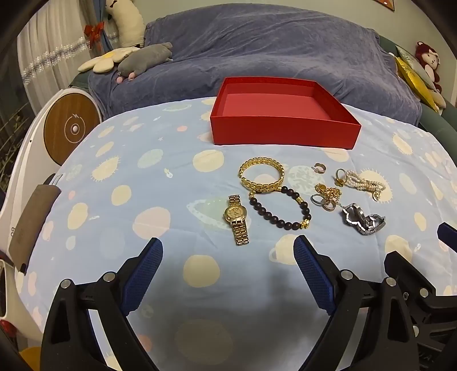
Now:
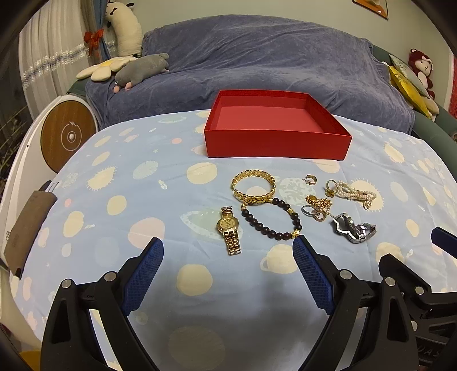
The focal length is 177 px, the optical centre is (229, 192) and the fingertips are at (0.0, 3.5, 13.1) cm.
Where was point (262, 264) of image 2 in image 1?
[271, 255]
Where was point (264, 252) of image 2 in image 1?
[272, 242]
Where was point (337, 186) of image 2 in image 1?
[347, 175]
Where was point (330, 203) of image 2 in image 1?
[339, 193]
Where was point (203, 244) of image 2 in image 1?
[210, 233]
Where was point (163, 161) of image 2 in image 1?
[169, 149]
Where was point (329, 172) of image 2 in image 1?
[338, 161]
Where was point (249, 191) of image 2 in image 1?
[258, 179]
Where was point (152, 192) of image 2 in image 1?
[157, 181]
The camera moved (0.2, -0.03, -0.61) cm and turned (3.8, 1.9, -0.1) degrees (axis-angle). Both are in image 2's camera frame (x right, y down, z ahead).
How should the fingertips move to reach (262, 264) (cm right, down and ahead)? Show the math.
Match in image 1: (271, 255)
Lens distortion: small
Corrected for the turn = (271, 255) rotated by (-3.8, -1.9, 0.1) degrees = (266, 268)
Disparity in x = 266 - 262 = 4 px, too small to triangulate
Estimated depth ≈ 16.0 cm
Right of the camera ≈ 3.2 cm
Down from the camera ≈ 7.0 cm
Offset = (right, down, depth) - fingertips = (3.2, 7.0, 16.0) - (0.0, 3.5, 13.1) = (3.2, 3.5, 2.9) cm
If I closed now, would that point be between the fingertips? no
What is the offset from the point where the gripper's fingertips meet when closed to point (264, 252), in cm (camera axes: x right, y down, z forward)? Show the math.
Match in image 1: (272, 242)
Lens distortion: small
Corrected for the turn = (272, 242) rotated by (-3.8, -1.9, 0.1) degrees = (267, 255)
Disparity in x = 267 - 264 = 3 px, too small to triangulate
Estimated depth ≈ 16.9 cm
Right of the camera ≈ 3.5 cm
Down from the camera ≈ 6.0 cm
Offset = (right, down, depth) - fingertips = (3.5, 6.0, 16.9) - (0.0, 3.5, 13.1) = (3.5, 2.5, 3.8) cm
If I closed now, would that point be between the fingertips? no
